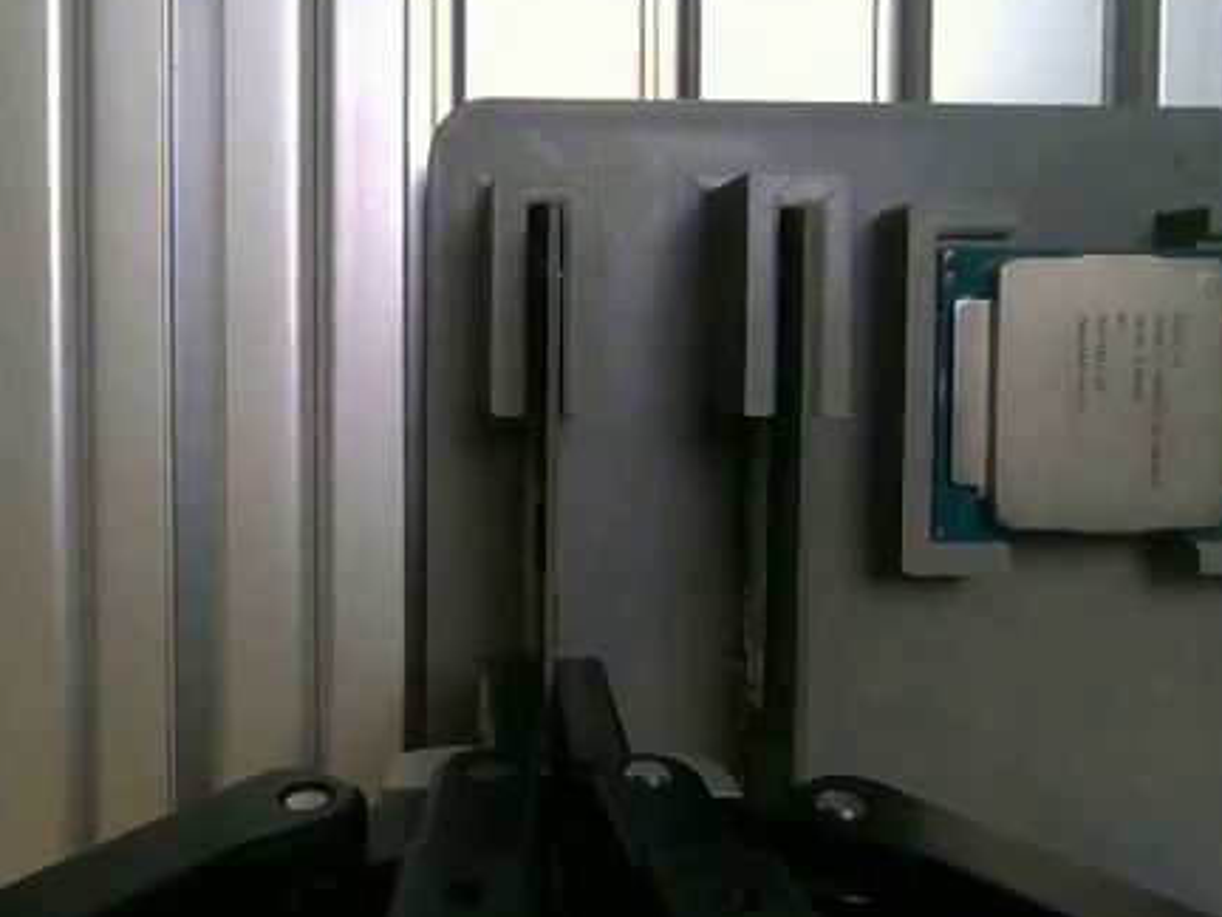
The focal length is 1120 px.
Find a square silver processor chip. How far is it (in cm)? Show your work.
Pixel: (1113, 440)
Edge pixels: (1112, 531), (1117, 257)
Apparent span = √((1117 − 1112)² + (531 − 257)²) = 274 px
True span ≈ 4.2 cm
Distance = focal length × true span ÷ apparent span = 1120 × 4.2 ÷ 274 = 17.2 cm
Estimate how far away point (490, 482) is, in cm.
18.3
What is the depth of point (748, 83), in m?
0.186
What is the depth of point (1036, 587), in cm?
18.2
